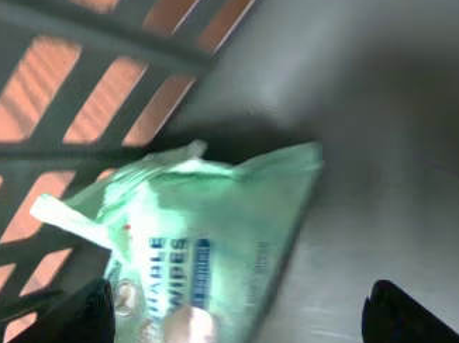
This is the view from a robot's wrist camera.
- Tell me how much farther the gripper must advance to line up with the wipes pack. I need it in millimeters. Roughly is fine. Return JSON.
- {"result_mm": 26}
- Is the wipes pack on the left or right of the gripper as seen in the photo? Return JSON.
- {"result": "left"}
